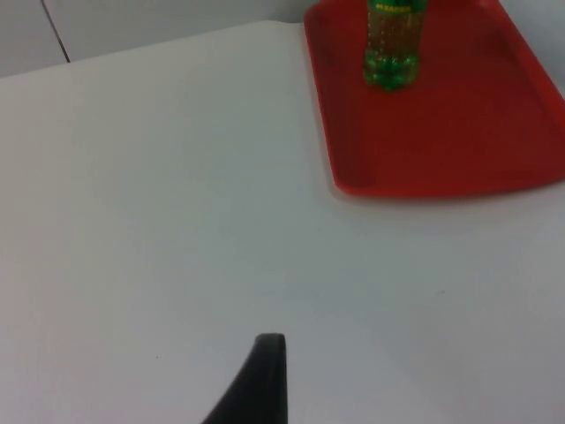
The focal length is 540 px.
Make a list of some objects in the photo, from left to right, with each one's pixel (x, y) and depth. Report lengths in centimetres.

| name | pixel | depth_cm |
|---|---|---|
| green plastic bottle | [395, 26] | 56.4 |
| red tray | [481, 115] | 58.7 |

